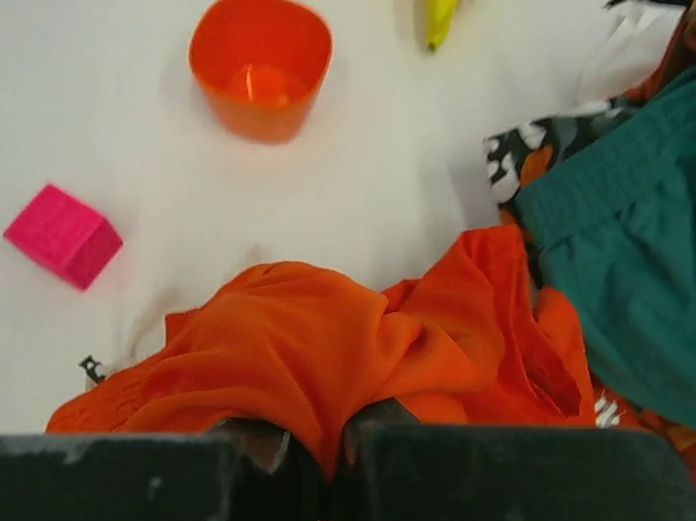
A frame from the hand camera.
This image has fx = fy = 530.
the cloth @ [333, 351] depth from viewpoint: 0.111 meters
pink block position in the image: [63, 235]
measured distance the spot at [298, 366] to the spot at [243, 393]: 0.015 meters
